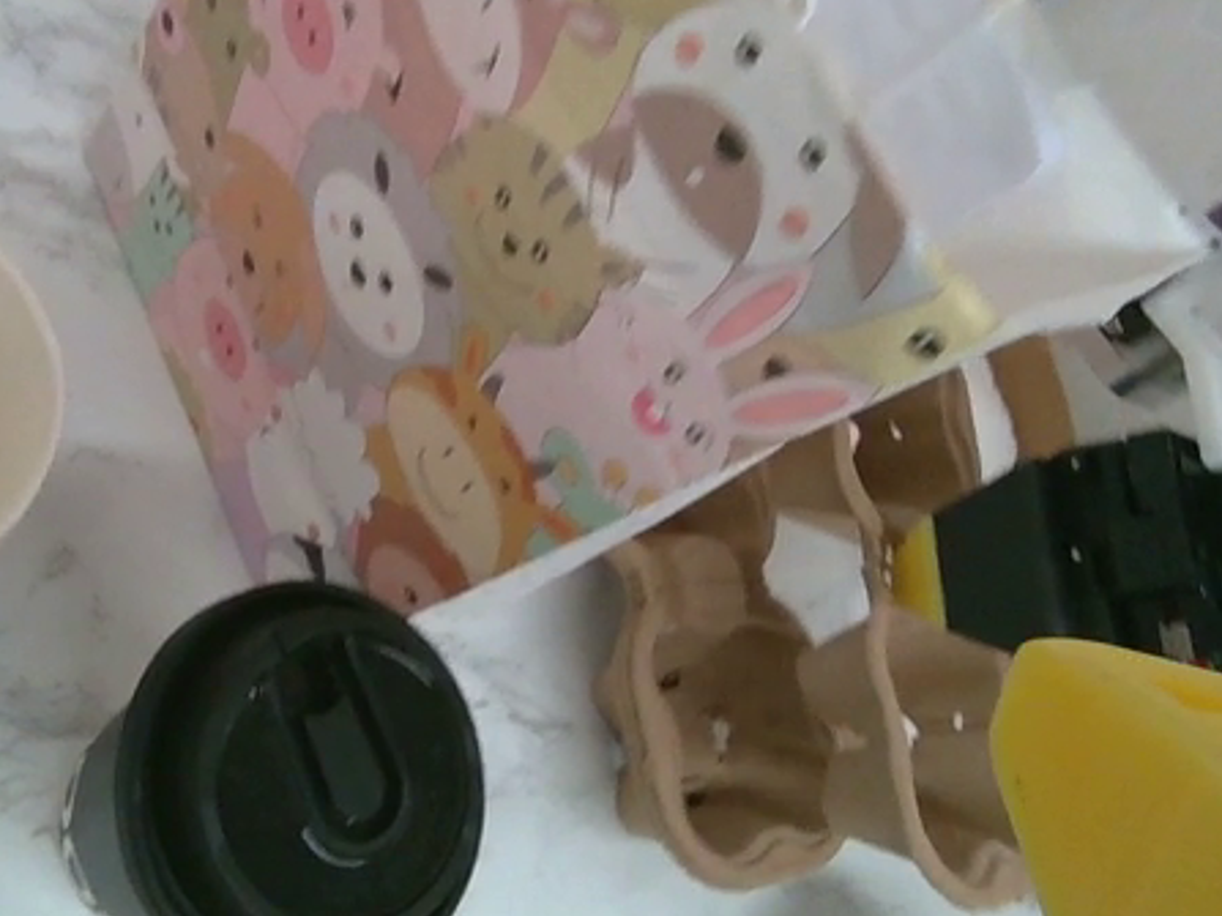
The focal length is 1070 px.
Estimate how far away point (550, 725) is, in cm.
41.1
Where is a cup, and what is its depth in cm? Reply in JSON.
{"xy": [272, 821], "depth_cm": 21.7}
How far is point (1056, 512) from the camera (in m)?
0.306
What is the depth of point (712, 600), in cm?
40.7
